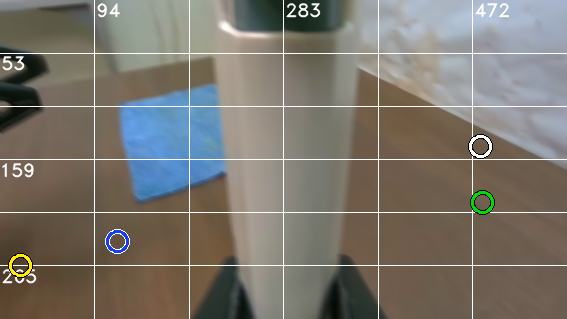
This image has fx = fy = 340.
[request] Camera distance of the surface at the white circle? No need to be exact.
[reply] 471 mm
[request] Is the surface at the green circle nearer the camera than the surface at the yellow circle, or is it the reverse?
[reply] the surface at the yellow circle
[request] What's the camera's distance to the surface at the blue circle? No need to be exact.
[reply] 348 mm
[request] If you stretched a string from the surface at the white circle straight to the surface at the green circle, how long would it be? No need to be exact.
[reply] 127 mm
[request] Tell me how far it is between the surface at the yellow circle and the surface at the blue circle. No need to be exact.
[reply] 88 mm
